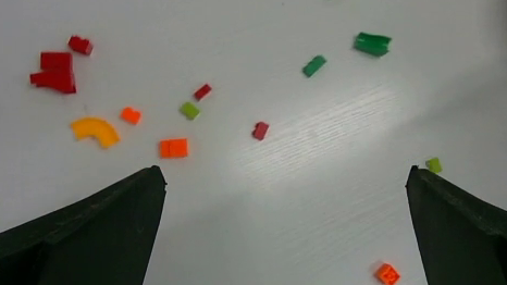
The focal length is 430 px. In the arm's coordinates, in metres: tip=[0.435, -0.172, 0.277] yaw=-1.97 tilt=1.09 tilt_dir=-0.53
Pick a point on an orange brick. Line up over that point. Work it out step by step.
Orange brick: at (174, 148)
Where the gripper would land: (230, 199)
Gap right in the image ≈ -0.052 m
Gap up in the image ≈ 0.045 m
Image right, in the arm's axes = (cos(yaw), sin(yaw)) = (cos(-1.97), sin(-1.97)) = (-0.389, -0.921)
Image up, in the arm's axes = (-sin(yaw), cos(yaw)) = (0.921, -0.389)
Move = gap right · image right + gap up · image up = -0.052 · (-0.389, -0.921) + 0.045 · (0.921, -0.389) = (0.062, 0.030) m
Goal = tip + move = (0.435, -0.172) + (0.062, 0.030) = (0.497, -0.142) m
Length of the move = √(0.062² + 0.030²) = 0.069 m
Lined up to begin with (within 0.02 m)? 0.069 ≥ 0.02, so no
